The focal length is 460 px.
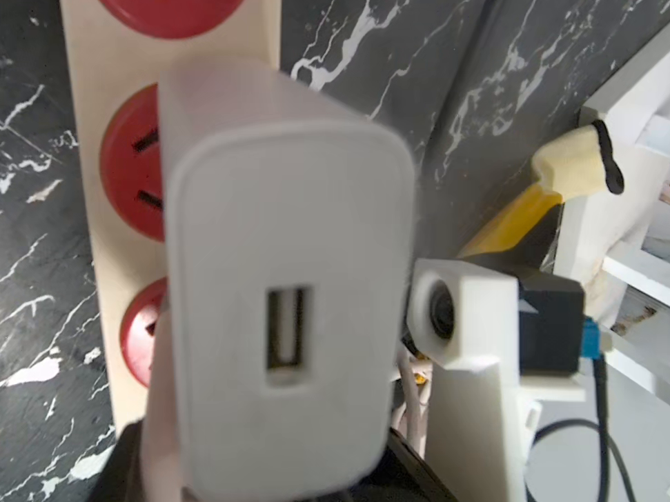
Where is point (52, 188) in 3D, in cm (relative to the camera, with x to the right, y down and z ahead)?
(-9.1, -1.8, 13.3)

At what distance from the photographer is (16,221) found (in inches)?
5.11

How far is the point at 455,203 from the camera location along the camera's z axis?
321 millimetres

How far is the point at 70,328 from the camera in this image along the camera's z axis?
0.540 feet

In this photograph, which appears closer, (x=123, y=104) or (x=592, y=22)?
(x=123, y=104)

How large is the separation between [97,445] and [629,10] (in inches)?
16.12

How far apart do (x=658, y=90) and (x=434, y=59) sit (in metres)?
0.263

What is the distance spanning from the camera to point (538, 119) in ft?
1.114

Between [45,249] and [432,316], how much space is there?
0.450 feet

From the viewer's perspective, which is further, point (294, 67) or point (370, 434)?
point (294, 67)

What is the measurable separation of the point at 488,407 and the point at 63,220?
154mm

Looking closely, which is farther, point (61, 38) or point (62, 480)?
point (61, 38)

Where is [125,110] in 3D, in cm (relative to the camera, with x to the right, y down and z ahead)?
(-4.5, -2.8, 9.1)

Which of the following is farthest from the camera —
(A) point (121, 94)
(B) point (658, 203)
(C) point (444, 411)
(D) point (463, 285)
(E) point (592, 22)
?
(B) point (658, 203)

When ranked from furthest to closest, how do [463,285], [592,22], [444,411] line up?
1. [592,22]
2. [444,411]
3. [463,285]

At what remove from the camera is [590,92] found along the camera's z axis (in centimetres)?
37.2

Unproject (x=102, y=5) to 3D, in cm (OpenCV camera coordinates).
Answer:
(-4.6, -4.6, 8.1)

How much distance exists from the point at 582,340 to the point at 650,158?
0.371m

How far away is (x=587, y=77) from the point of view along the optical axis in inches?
14.03

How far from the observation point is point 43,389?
171 millimetres

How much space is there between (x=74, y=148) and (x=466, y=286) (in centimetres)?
13.2

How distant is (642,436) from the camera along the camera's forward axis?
785 mm

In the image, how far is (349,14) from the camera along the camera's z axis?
0.183 m
